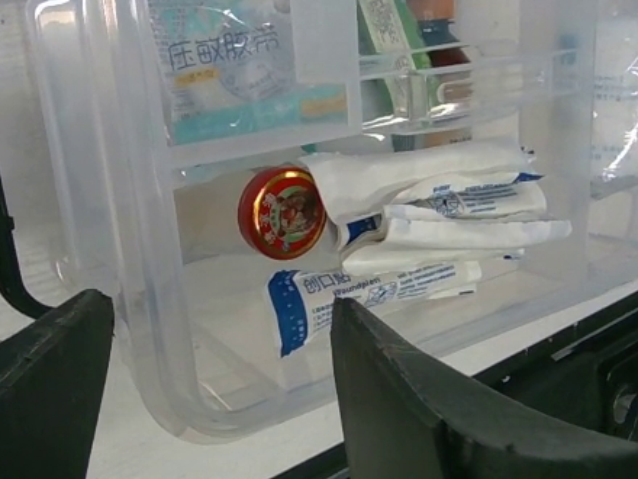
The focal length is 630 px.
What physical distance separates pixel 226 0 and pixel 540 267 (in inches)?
5.62

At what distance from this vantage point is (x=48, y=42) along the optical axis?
8.86 inches

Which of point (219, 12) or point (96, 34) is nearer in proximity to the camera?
point (96, 34)

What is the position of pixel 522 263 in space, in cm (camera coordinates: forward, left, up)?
(23.1, -7.1, -0.8)

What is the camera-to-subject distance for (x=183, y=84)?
202 millimetres

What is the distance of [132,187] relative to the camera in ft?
0.433

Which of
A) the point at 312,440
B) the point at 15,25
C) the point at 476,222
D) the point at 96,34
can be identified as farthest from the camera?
the point at 312,440

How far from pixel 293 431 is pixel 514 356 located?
17.0cm

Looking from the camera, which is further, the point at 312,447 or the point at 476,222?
the point at 312,447

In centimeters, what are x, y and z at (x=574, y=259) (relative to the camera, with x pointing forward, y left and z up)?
(23.1, -8.8, -0.7)

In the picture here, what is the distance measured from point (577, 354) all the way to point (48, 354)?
0.439 metres

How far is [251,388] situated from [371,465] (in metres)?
0.069

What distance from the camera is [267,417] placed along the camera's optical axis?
167 millimetres

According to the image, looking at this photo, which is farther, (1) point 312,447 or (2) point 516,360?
(2) point 516,360

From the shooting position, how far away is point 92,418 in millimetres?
129

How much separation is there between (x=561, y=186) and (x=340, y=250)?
8.7cm

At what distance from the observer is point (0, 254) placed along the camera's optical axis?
16.7cm

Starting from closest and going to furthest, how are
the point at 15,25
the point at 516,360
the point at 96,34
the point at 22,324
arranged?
the point at 96,34, the point at 15,25, the point at 22,324, the point at 516,360

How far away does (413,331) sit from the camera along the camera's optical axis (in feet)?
0.694

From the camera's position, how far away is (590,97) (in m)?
0.214

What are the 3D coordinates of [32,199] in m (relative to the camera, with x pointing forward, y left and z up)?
(0.235, 0.113, 0.016)

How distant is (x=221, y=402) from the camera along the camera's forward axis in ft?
0.519

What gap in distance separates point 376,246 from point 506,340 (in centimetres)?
27.1
